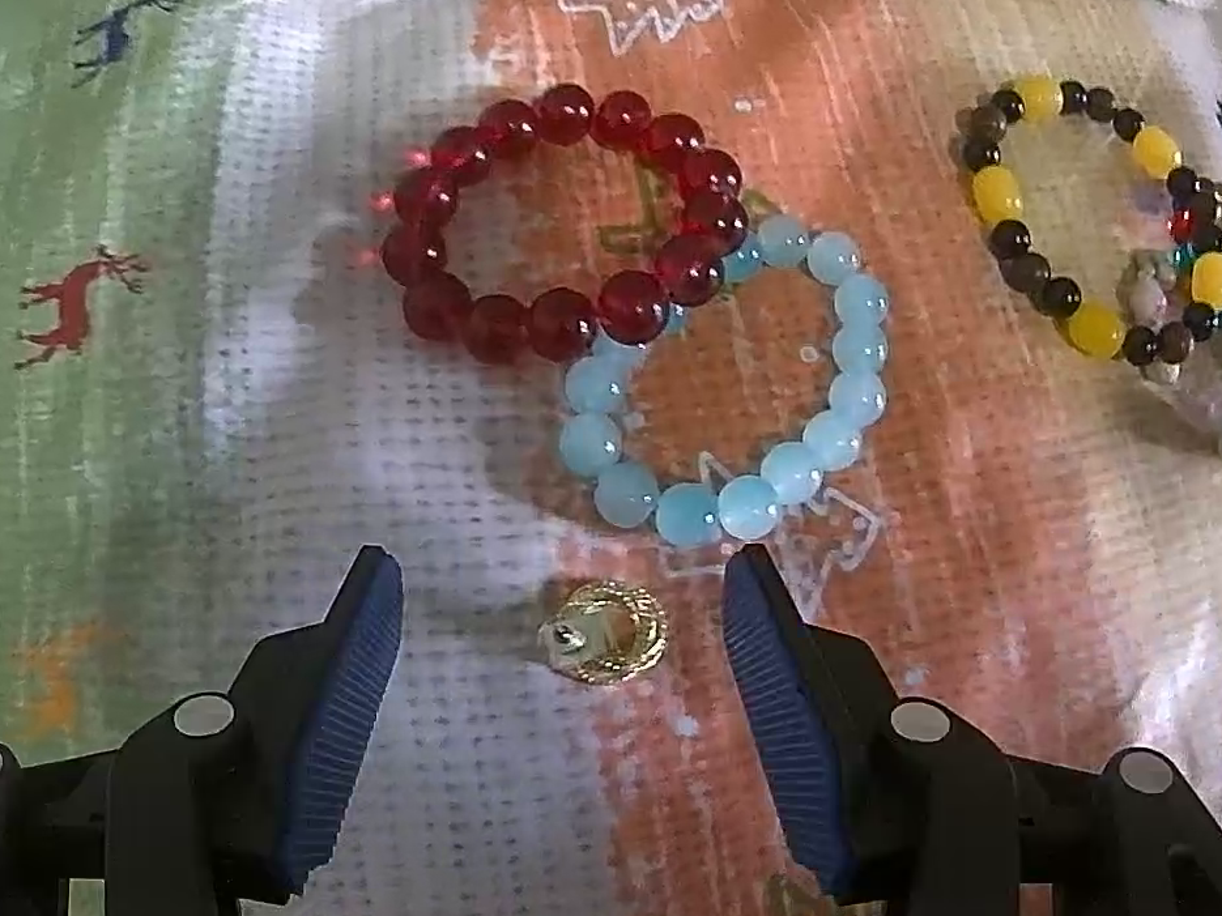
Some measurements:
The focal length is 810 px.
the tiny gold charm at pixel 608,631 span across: 2 cm.
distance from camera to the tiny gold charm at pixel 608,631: 14 cm.
